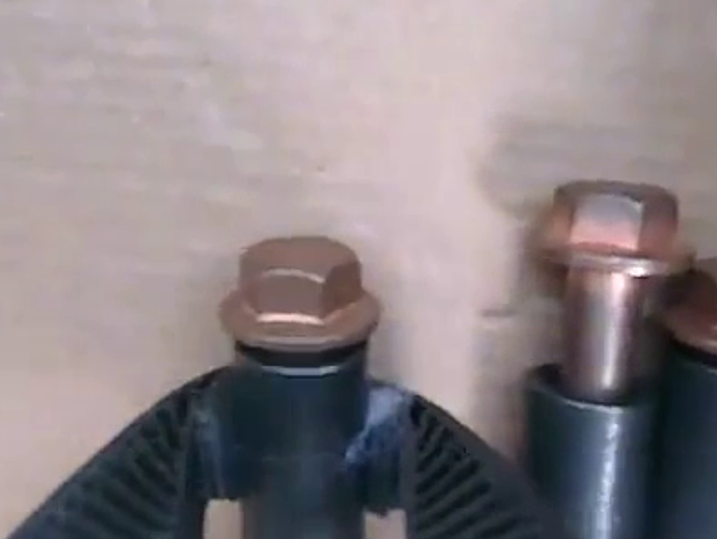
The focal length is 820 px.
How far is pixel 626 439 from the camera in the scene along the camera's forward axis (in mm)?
112

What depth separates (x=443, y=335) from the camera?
12.8 centimetres

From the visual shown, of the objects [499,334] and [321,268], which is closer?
[321,268]

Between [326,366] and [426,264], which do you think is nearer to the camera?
[326,366]

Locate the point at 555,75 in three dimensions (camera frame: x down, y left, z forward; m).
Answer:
(-0.028, -0.028, 0.117)

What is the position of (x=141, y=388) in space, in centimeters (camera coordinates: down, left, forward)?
(1.9, 3.5, 13.4)

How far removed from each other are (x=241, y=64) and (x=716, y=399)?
0.081 meters

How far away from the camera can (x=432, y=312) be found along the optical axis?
12.8 centimetres

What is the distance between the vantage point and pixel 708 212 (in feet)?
0.389

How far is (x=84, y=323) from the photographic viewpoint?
13.3cm

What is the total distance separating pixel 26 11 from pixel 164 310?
49mm

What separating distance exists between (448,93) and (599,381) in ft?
0.149

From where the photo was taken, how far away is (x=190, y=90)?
123mm

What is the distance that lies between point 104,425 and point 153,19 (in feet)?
0.213

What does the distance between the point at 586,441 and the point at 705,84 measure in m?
0.052

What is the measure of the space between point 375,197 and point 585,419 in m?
0.043

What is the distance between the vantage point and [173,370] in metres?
0.133

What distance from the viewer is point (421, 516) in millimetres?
97

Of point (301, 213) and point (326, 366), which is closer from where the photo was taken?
point (326, 366)

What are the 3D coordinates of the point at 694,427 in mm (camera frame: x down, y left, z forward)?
(21, -45, 112)

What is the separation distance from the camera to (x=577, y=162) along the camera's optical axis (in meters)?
0.119
